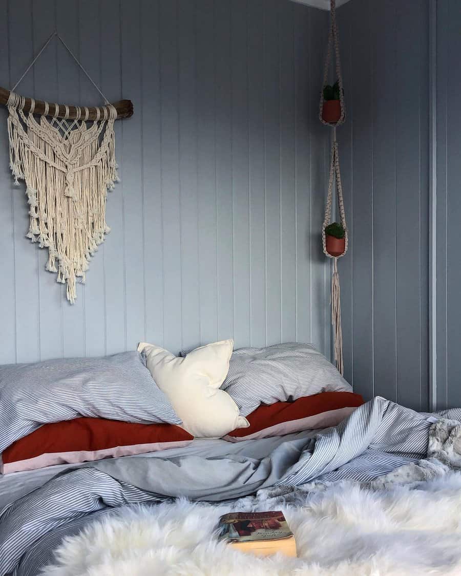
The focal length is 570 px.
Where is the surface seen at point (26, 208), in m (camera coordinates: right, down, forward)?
(-0.84, -0.33, 2.35)

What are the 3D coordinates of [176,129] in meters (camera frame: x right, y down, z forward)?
(-0.26, -0.76, 2.73)

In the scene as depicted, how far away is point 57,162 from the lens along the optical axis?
2.40 meters

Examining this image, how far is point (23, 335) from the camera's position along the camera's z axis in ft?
7.72

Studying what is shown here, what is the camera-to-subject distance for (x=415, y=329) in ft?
8.94

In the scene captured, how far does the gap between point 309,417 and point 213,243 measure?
1.00 metres

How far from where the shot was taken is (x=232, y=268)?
2887mm

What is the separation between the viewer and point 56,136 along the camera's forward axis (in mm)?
2387

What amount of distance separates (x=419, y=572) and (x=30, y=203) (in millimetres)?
1931

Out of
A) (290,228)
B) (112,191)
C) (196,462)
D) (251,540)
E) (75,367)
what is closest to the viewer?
(251,540)

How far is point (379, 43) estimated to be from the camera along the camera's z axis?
2.91 m

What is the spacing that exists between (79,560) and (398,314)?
81.8 inches

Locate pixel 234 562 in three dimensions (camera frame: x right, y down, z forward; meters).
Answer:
(0.01, 0.50, 1.03)

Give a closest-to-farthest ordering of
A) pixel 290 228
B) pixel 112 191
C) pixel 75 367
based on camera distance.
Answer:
pixel 75 367, pixel 112 191, pixel 290 228

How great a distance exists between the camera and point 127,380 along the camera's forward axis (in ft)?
6.98

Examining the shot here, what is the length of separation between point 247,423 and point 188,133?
1.41 meters

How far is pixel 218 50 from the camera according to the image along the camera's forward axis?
112 inches

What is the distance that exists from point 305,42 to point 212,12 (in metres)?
0.58

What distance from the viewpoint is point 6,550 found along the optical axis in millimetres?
1301

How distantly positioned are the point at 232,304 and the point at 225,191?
57cm

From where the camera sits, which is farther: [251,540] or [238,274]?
[238,274]

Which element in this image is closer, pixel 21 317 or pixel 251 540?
pixel 251 540
